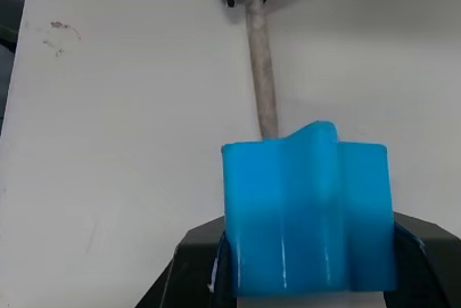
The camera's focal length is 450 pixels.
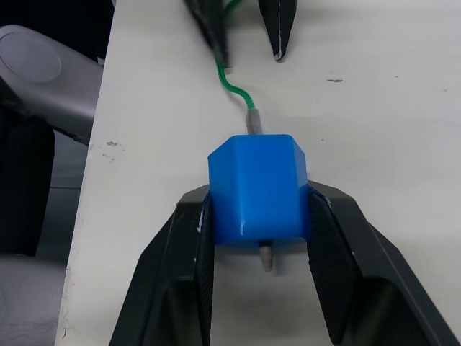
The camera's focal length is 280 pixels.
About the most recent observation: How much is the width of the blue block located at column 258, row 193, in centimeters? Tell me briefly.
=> Somewhere near 3.0 centimeters.
